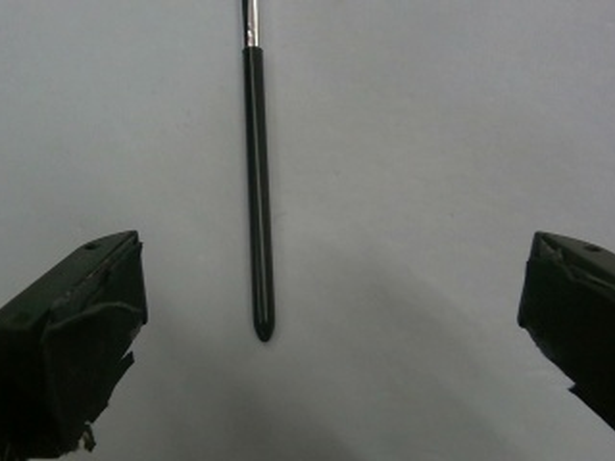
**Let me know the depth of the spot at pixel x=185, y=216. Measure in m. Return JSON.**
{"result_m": 0.15}

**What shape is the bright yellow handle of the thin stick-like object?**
It's black, not yellow; long and slender.

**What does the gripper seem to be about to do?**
Pick up the slender object

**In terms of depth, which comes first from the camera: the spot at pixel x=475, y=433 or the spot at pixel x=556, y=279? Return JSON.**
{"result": "spot at pixel x=556, y=279"}

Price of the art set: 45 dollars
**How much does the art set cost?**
The art set costs 45 dollars.

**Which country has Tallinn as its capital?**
Estonia

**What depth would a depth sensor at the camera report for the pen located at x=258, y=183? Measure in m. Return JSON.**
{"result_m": 0.14}

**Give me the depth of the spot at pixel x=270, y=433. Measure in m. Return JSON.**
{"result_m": 0.14}

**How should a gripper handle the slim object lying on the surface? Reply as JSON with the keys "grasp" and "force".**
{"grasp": "across the handle, from both sides", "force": "gentle"}

